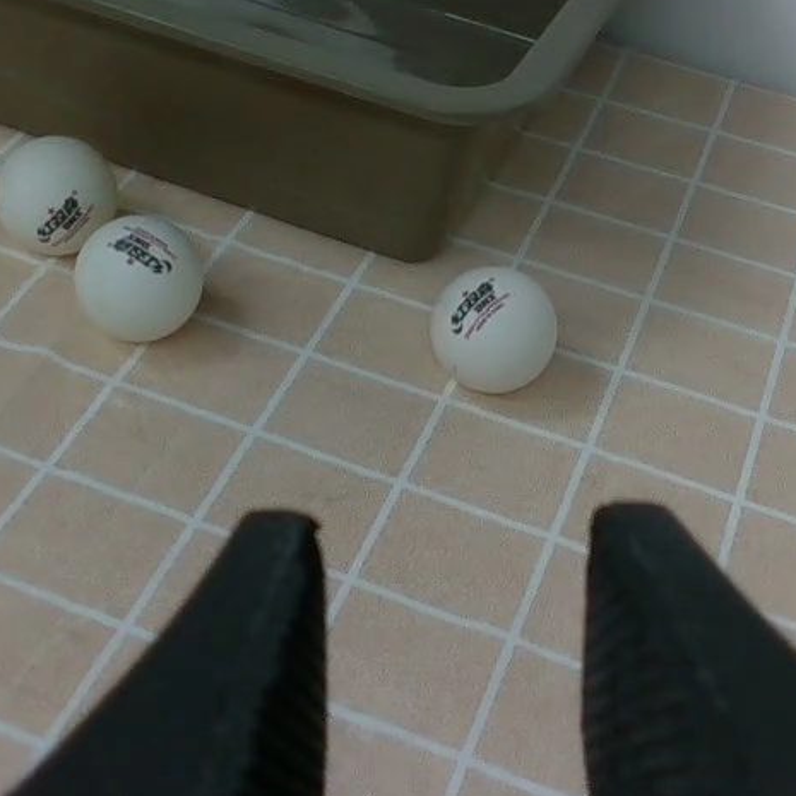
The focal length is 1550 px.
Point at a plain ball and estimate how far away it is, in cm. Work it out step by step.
Pixel: (493, 320)
Edges: (449, 285), (538, 374)
Size in pixels = √((538 − 449)² + (374 − 285)²) = 126 px
Physical size ≈ 3.9 cm
Distance from the camera = focal length × physical size ÷ size in pixels = 1550 × 3.9 ÷ 126 = 48.0 cm
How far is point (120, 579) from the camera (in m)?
0.42
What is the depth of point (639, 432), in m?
0.49
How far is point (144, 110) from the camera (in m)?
0.54
